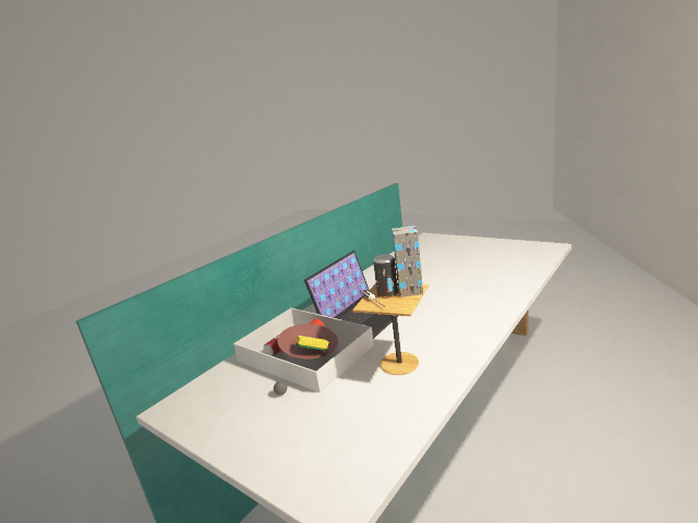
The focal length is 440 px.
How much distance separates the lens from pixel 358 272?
1.95 metres

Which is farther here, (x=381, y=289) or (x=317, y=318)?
(x=317, y=318)

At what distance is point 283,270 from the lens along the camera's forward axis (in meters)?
2.03

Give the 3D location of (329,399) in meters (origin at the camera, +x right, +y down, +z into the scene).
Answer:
(-0.058, 0.417, 1.335)

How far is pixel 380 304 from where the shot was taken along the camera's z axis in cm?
133.1

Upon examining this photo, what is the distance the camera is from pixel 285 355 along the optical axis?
159.9cm

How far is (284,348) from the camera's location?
1.51 metres

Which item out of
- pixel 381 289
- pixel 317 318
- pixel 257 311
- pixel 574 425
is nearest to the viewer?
pixel 381 289

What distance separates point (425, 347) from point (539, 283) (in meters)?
0.66

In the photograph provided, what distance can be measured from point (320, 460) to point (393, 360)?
1.486 feet

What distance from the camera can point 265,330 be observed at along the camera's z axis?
5.573ft

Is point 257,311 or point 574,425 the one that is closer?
point 257,311

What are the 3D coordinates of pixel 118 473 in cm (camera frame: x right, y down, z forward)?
(-124.3, 114.3, 238.2)

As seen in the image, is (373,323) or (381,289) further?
(373,323)

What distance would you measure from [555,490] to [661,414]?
2.590 feet

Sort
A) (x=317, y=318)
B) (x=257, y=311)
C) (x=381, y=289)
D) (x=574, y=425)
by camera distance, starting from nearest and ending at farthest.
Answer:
(x=381, y=289), (x=317, y=318), (x=257, y=311), (x=574, y=425)

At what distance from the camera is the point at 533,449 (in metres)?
2.15

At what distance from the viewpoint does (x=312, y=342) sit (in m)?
1.47

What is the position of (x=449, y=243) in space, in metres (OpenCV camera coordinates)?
(0.567, -0.101, 2.484)

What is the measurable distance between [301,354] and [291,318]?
32.6cm

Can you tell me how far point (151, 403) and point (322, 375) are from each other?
2.242 ft

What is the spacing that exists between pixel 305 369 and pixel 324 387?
0.08 metres

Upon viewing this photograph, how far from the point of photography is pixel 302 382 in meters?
1.41
